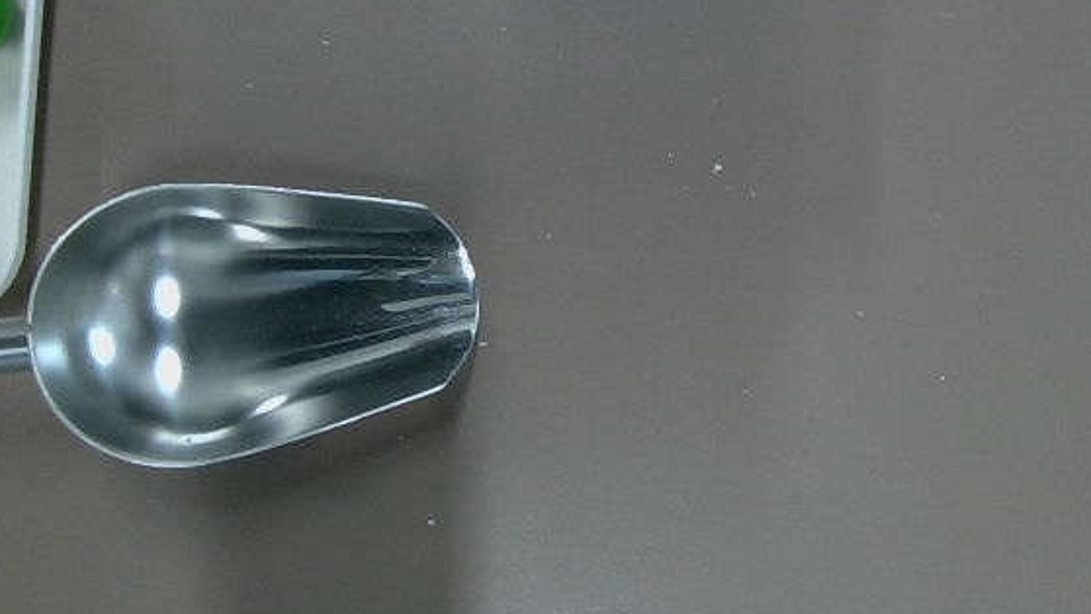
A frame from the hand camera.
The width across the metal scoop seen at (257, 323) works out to 3.8 in.
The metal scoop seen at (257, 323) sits 13.0 in from the camera.
